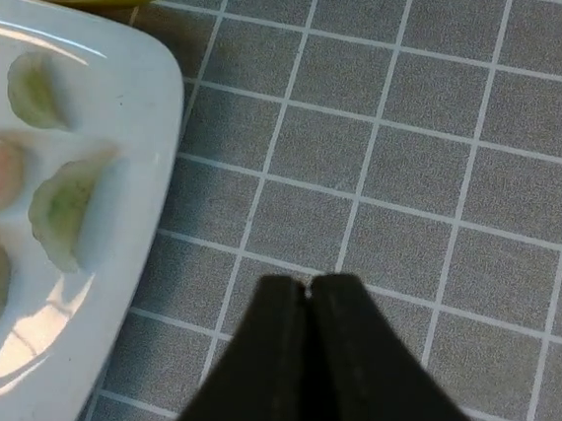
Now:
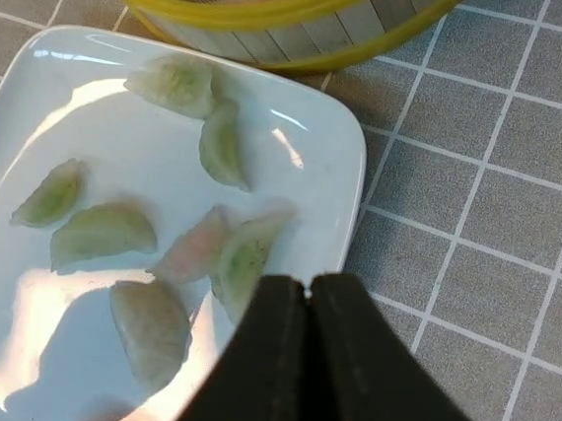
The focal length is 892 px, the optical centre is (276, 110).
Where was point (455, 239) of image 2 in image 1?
[263, 175]
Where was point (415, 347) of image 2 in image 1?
[232, 283]
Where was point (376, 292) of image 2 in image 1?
[192, 236]
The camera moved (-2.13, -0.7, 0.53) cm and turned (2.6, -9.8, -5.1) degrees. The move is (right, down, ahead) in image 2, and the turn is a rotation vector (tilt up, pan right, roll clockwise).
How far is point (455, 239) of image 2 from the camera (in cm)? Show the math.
In image 1: (263, 175)
Lens distortion: small
With the camera's turn undone = (263, 175) rotated by (-2.6, 9.8, 5.1) degrees = (409, 222)
Shift in x = 409 - 455 = -46 px
Pixels from centre = 409 - 276 = 133 px
Depth = (focal length · move right - pixels from centre · move ahead) / shift = (892 · (-2.13) - 133 · 0.53) / (-46) = (-1899.96 - 70.49) / (-46) = -1970.45 / (-46) = 42.8 cm
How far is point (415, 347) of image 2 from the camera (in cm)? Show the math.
In image 1: (232, 283)
Lens distortion: small
With the camera's turn undone = (232, 283) rotated by (-2.6, 9.8, 5.1) degrees = (368, 329)
Shift in x = 368 - 415 = -47 px
Pixels from centre = 368 - 276 = 92 px
Depth = (focal length · move right - pixels from centre · move ahead) / shift = (892 · (-2.13) - 92 · 0.53) / (-47) = (-1899.96 - 48.76) / (-47) = -1948.72 / (-47) = 41.5 cm
